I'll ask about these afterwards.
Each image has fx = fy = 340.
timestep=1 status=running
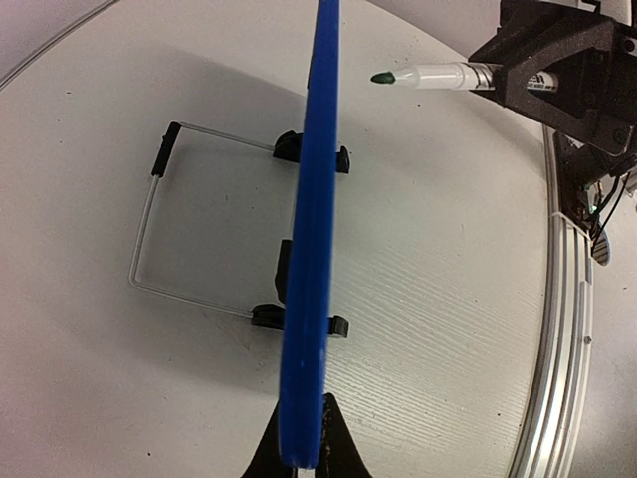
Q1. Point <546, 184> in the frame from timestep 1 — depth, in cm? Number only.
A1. 43.5

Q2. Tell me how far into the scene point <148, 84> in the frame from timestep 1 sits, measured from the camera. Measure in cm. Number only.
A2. 31.3

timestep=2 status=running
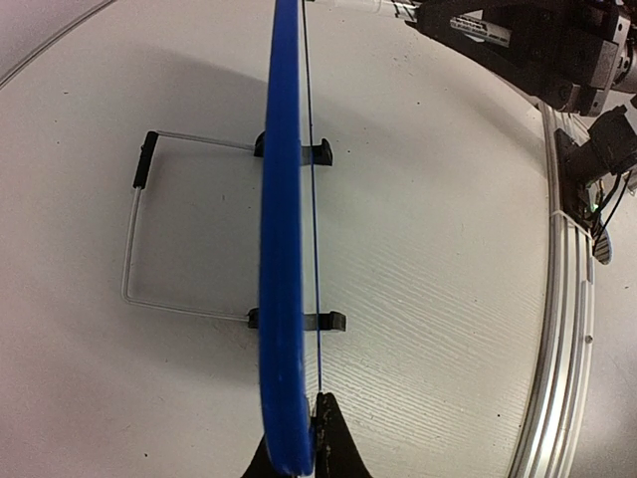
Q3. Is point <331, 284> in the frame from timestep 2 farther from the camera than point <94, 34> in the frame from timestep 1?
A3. nope

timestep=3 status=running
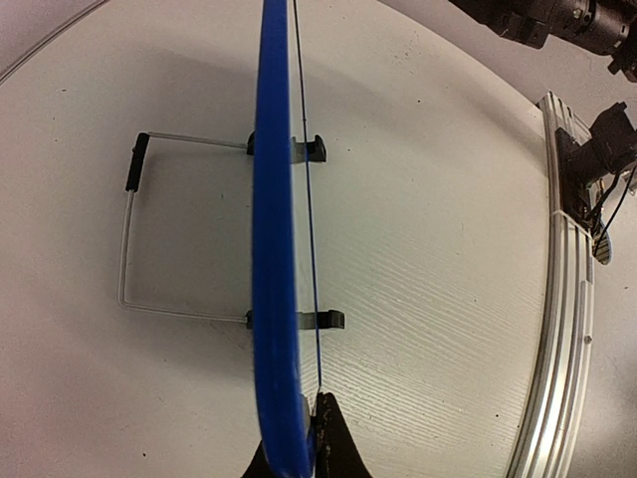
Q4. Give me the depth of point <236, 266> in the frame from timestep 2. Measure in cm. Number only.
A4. 26.6

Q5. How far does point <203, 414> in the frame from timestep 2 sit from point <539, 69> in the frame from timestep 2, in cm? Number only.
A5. 30.3

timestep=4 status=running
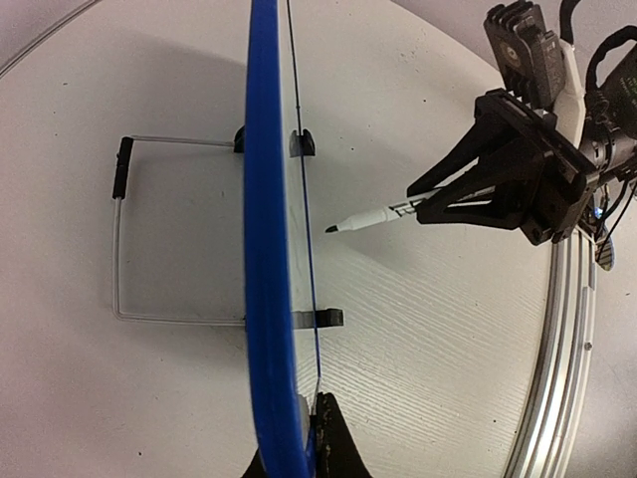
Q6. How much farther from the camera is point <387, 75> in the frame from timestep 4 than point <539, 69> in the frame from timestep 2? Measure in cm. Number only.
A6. 26.1

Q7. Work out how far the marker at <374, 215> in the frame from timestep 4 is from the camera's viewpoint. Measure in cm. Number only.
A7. 19.4

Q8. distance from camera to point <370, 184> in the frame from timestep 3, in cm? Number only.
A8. 33.0

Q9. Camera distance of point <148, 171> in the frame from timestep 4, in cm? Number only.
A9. 26.9

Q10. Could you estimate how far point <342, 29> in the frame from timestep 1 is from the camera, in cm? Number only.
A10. 44.1

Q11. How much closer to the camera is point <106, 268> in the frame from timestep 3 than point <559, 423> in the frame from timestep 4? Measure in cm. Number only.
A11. 3.5

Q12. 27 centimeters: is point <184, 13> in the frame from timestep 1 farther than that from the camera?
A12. yep

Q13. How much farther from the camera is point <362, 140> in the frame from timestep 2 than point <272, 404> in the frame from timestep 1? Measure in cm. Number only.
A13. 12.5

